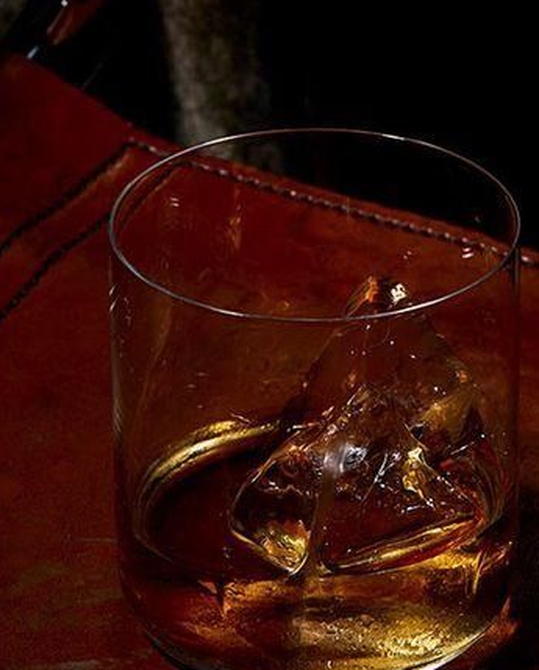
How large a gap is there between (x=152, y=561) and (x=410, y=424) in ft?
0.30

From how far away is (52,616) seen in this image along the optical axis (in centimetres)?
58

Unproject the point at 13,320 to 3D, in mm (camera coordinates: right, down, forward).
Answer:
(-99, -6, 717)

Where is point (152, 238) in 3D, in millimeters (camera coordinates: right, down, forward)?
(-39, -33, 620)

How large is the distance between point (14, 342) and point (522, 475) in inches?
7.9

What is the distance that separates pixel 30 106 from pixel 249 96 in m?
0.38

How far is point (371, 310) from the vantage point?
629 mm

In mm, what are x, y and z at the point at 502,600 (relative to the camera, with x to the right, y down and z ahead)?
(71, 81, 569)

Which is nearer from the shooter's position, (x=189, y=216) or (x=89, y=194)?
(x=189, y=216)

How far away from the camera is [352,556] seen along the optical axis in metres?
0.54

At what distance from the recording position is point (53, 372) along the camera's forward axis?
0.69m

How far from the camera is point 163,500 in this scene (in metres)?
0.59

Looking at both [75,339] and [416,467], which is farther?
[75,339]

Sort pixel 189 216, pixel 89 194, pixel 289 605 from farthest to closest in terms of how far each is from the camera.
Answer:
pixel 89 194 → pixel 189 216 → pixel 289 605

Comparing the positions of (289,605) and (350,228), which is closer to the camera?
(289,605)

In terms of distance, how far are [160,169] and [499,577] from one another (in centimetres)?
17

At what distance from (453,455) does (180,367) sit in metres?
0.09

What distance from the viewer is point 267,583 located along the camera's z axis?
54 cm

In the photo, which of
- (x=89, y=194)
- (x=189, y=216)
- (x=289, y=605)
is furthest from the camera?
(x=89, y=194)

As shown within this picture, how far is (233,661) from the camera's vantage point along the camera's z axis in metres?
0.54

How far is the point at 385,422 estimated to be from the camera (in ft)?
1.89

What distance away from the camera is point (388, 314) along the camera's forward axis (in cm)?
49

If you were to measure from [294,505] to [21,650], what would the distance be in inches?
3.7
